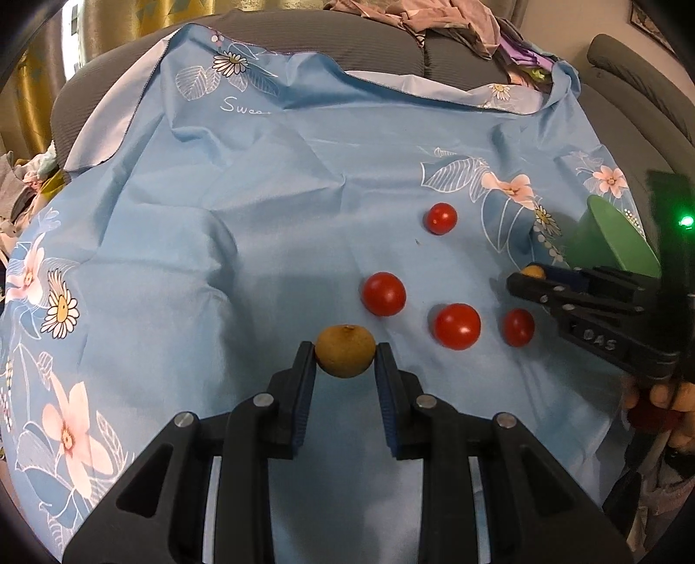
Prompt: Hey, how would you shift the blue floral cloth located at column 260, row 226 so it ends up where the small red tomato located at column 517, row 327 is? Use the camera's left/right, up/down and forward/back.
Response: Right by 19.1cm / down by 7.6cm / back by 2.7cm.

Prompt: On the screen, to get to the blue floral cloth located at column 260, row 226, which vertical direction does the tan longan need to take?
Response: Up.

Prompt: Keeping the small red tomato located at column 517, row 327 where it is, which way must the tan longan be moved to reach it, right or left?
Response: Right.

Prompt: Does the tan longan span less than 1cm in width? Reply YES or NO.
Response: NO.

Prompt: What is the depth of the tan longan relative to the blue floral cloth located at column 260, row 226, as seen from the camera: farther or closer?
Response: Closer.

